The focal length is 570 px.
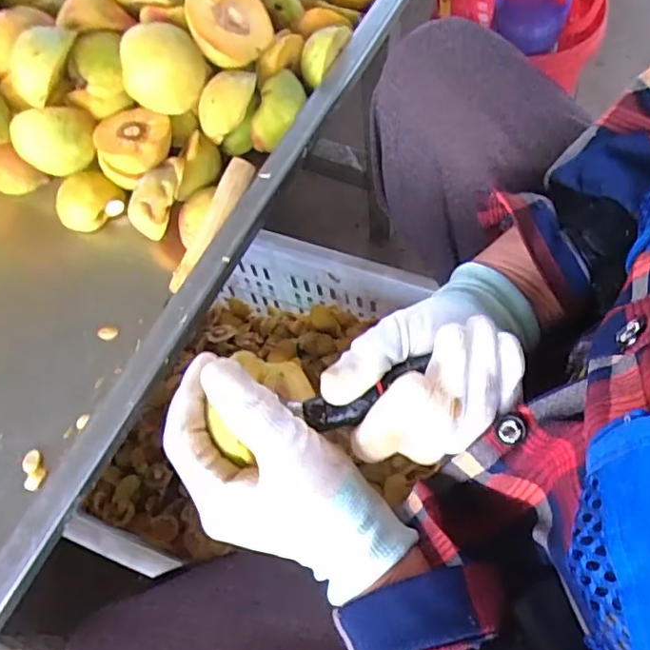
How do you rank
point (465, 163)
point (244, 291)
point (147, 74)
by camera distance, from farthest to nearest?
point (244, 291)
point (147, 74)
point (465, 163)

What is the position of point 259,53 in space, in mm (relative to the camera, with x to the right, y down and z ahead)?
(-53, -219, 476)

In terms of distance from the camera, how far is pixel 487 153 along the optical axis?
1.318ft

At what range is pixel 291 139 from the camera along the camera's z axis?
1.567 feet

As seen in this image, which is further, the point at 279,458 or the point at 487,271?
the point at 487,271

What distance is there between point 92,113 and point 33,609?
530 mm

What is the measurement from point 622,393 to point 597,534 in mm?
60

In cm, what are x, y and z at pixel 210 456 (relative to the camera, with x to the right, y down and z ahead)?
(-5.5, 6.3, 27.5)

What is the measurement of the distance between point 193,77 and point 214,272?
0.523 ft

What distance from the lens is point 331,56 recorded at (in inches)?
20.24

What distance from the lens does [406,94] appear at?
416 mm

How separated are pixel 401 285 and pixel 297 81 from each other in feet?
0.710

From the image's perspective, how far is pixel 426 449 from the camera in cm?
28.4

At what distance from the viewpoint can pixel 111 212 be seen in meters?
0.505

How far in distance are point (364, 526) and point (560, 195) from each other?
22.5cm

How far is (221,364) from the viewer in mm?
271

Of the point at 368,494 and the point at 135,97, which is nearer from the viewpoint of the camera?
the point at 368,494

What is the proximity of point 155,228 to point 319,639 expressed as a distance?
324mm

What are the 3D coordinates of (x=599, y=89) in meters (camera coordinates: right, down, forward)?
(0.500, -0.427, 1.046)

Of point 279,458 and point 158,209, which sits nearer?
point 279,458

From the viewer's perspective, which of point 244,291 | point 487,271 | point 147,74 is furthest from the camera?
point 244,291

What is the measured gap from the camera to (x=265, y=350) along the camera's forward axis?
2.291 feet

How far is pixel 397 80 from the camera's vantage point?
0.420m
